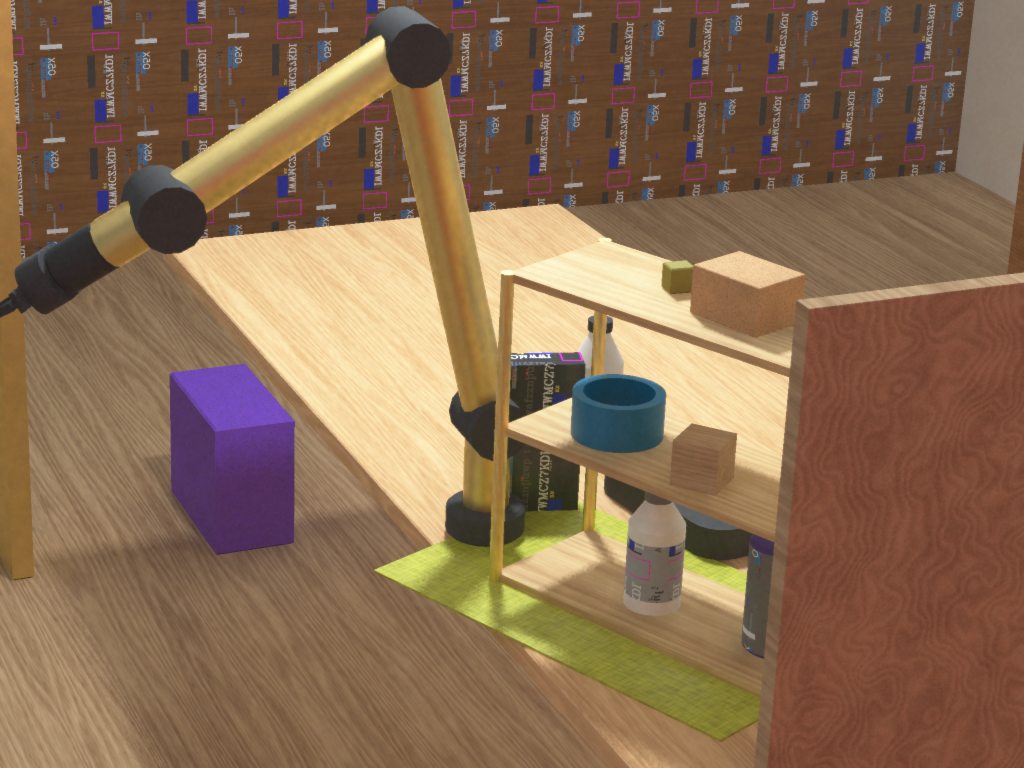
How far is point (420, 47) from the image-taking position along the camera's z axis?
240.2cm

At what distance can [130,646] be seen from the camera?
3.79 metres

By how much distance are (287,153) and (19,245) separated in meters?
1.52

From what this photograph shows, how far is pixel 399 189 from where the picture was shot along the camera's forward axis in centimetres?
575.5

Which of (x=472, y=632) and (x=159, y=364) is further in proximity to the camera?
(x=159, y=364)

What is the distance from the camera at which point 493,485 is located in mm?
2529

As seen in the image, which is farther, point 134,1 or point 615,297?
point 134,1

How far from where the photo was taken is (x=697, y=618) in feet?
8.17

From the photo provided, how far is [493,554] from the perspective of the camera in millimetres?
2557

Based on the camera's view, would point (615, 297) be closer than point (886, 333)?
No

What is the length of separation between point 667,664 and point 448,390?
2.455 feet

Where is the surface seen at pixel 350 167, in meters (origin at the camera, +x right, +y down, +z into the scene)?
(-0.384, -0.514, 5.684)

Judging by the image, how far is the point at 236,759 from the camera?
3.49 metres

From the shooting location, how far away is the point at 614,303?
2.37m

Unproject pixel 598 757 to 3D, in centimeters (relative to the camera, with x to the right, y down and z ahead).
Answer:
(12.8, 55.1, 353.2)

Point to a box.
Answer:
(746, 293)

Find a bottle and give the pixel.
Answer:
(654, 558)

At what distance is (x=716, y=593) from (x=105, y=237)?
749mm

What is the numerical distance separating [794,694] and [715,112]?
13.731 feet
